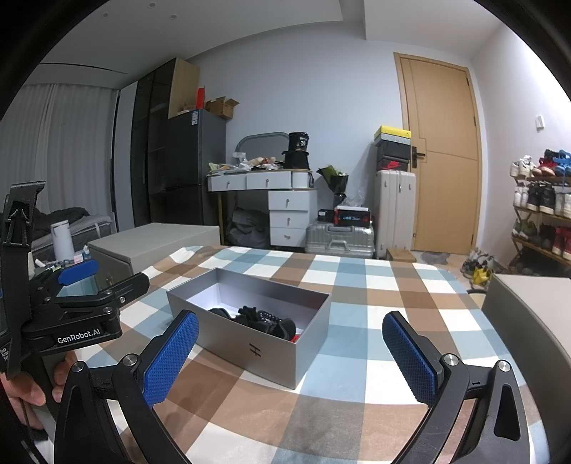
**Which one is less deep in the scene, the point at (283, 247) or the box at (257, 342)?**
box at (257, 342)

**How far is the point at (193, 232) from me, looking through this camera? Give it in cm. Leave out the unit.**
64.1

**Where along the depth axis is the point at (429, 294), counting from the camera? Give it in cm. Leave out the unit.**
34.9

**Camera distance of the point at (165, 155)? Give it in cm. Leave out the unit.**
189.6

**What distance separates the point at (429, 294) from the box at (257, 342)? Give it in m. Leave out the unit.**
0.334

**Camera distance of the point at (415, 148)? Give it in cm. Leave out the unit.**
170.3

